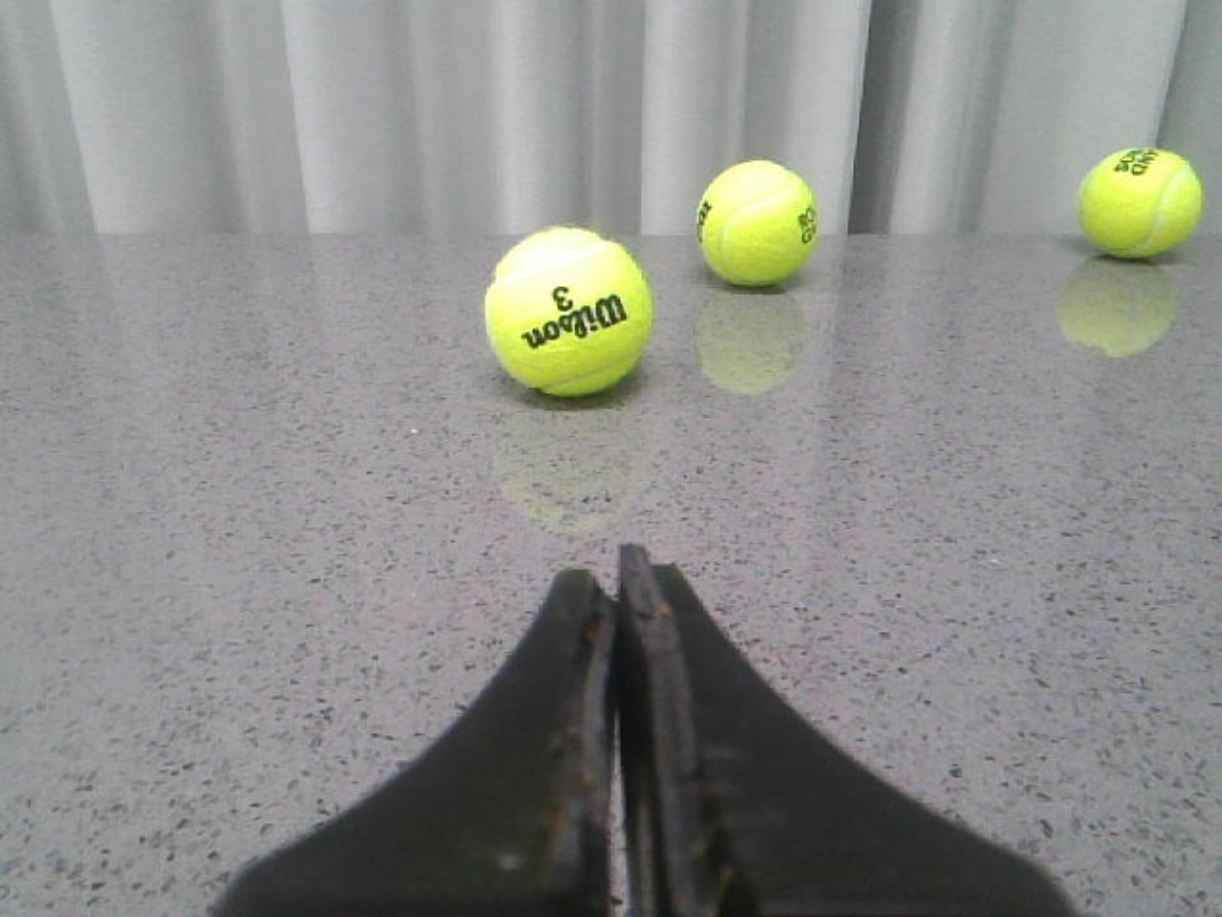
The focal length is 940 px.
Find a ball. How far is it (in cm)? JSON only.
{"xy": [569, 300], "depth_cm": 35.0}
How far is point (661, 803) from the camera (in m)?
0.071
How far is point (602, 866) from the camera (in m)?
0.090
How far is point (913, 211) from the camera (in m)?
0.639
